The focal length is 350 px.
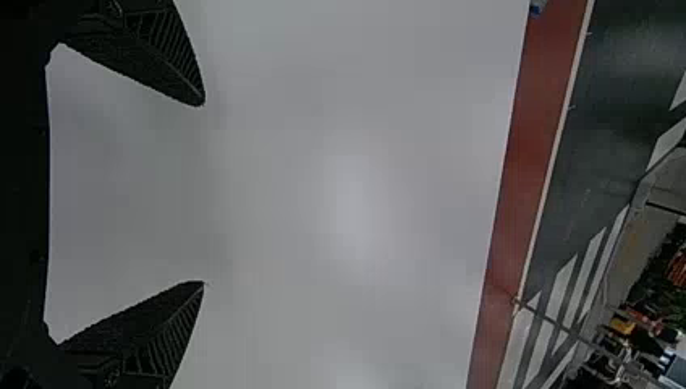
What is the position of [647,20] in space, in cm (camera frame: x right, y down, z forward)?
(269.4, -152.7, 307.4)

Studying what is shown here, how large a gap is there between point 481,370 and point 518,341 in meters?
0.69

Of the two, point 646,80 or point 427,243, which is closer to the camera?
point 427,243

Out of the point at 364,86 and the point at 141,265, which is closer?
the point at 141,265

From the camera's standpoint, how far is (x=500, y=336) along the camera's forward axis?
3381mm

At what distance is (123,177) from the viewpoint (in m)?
0.21

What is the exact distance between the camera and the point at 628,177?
466.6 cm

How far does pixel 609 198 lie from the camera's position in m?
4.36

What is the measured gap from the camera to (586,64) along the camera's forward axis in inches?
101.30

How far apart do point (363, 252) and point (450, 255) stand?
181mm

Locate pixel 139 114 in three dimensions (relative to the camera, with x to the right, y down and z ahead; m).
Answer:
(-0.117, -0.045, 0.201)

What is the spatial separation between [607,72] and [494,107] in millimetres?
3311

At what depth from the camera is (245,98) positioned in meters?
0.24

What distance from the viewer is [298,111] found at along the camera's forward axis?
0.866 ft

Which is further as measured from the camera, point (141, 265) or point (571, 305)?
point (571, 305)

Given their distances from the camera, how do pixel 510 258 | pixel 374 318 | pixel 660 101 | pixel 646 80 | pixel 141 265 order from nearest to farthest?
pixel 141 265
pixel 374 318
pixel 510 258
pixel 646 80
pixel 660 101

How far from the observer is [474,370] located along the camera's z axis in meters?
3.24

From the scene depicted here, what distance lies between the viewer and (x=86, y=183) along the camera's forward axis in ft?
0.64

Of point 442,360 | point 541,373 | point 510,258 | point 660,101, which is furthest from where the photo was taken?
point 541,373

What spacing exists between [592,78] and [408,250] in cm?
315.3

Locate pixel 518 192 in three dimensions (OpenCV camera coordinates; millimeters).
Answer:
(1291, -8, 2571)

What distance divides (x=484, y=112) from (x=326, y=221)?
244 millimetres

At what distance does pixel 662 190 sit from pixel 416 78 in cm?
794.6
